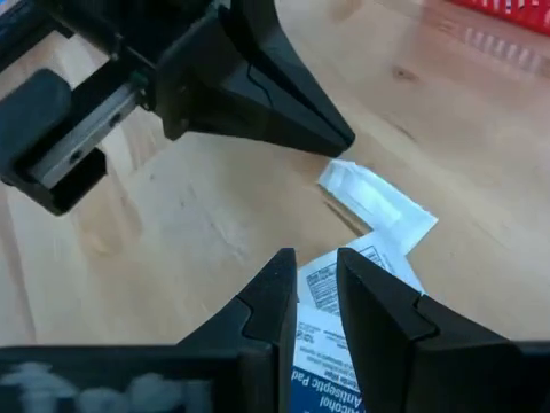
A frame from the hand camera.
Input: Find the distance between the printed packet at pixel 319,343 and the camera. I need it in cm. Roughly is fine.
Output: Maybe 16 centimetres.
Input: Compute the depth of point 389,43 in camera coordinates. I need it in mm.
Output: About 225 millimetres.
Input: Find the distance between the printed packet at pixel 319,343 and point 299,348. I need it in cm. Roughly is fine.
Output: About 1 centimetre apart.
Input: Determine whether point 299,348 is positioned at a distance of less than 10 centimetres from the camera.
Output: no
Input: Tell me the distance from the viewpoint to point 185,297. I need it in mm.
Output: Approximately 196 millimetres.
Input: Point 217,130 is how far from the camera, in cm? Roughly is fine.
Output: Maybe 17 centimetres.
